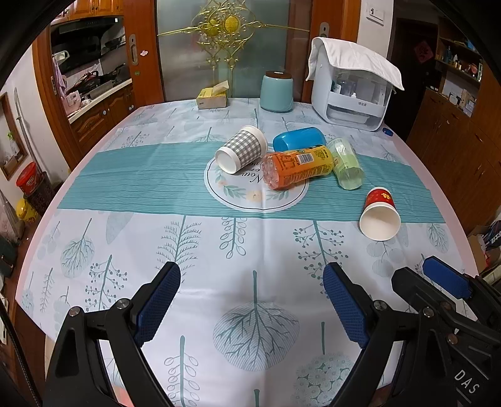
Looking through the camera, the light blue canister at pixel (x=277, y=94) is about 53 centimeters away.
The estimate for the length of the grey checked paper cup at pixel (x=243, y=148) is 11 centimeters.
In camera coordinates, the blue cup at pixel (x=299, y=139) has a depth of 37 centimeters.
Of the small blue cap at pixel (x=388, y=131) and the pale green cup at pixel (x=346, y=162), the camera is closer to the pale green cup.
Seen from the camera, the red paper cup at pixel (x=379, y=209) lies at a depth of 25 centimeters.
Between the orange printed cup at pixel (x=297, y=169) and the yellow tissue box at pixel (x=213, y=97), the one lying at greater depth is the yellow tissue box.
